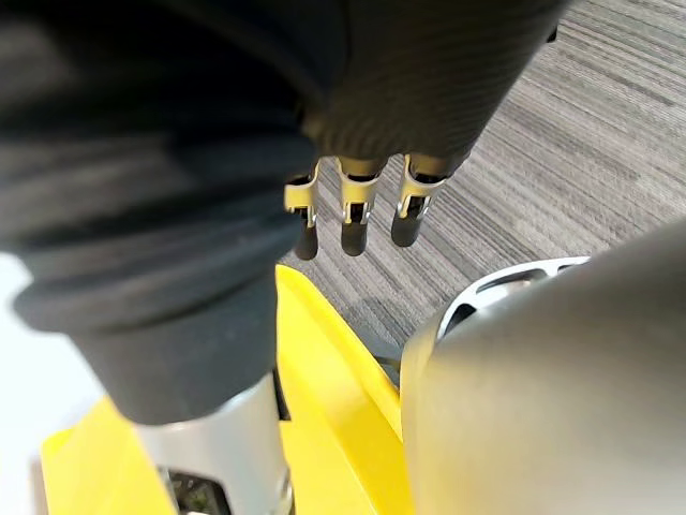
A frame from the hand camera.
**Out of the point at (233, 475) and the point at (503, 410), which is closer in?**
I'd say the point at (233, 475).

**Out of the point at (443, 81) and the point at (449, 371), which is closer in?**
I'd say the point at (443, 81).

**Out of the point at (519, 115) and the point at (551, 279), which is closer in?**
I'd say the point at (551, 279).

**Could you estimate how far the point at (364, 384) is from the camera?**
19.7 cm, roughly.

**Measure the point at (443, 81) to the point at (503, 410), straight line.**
The distance is about 12.0 cm.

